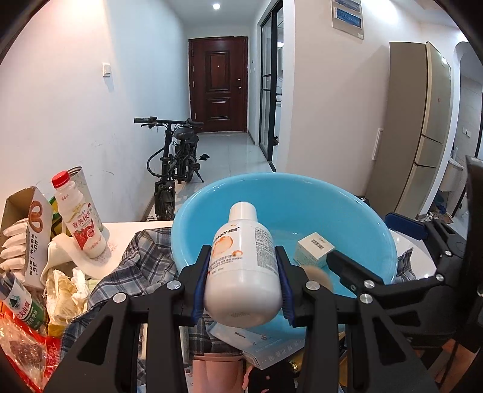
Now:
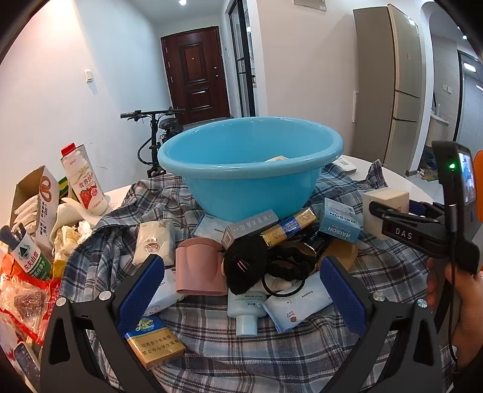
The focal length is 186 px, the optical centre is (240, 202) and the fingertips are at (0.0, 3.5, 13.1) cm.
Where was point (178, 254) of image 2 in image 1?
[197, 365]
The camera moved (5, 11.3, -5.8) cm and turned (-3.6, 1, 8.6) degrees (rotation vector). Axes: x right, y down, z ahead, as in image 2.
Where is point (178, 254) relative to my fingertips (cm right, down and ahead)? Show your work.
In image 1: (197, 365)
Lens distortion: too large to triangulate
Depth by eye ~ 20.8 cm
Right of the camera ~ -7.4 cm
Down from the camera ~ 6.1 cm
From the fingertips = (right, down, depth) - fingertips = (-7.4, 6.1, 20.8) - (0.0, 3.5, 13.1) = (-7.4, 2.6, 7.7) cm
Between the fingers? no
